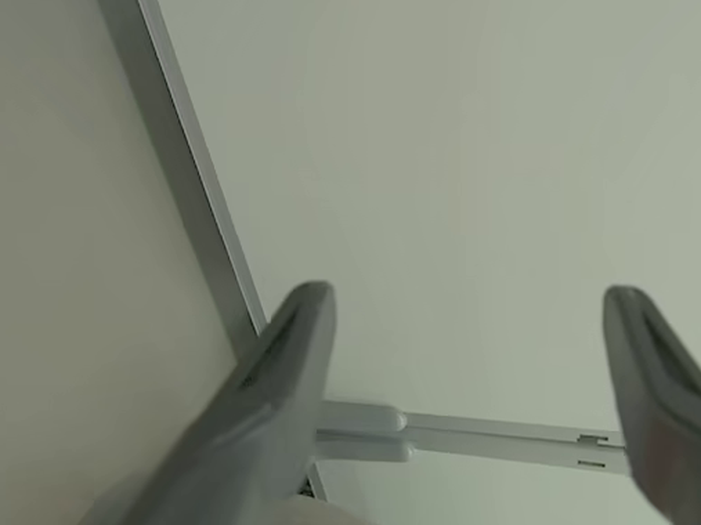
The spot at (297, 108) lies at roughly 64.1cm from the camera.
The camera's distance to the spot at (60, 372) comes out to 62.2cm.
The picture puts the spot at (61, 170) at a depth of 61.5cm.
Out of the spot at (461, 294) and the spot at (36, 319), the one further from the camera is the spot at (461, 294).
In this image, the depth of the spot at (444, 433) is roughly 86.9cm.
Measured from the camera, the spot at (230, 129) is 68.0cm away.
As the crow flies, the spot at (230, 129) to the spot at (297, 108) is 7.9cm.
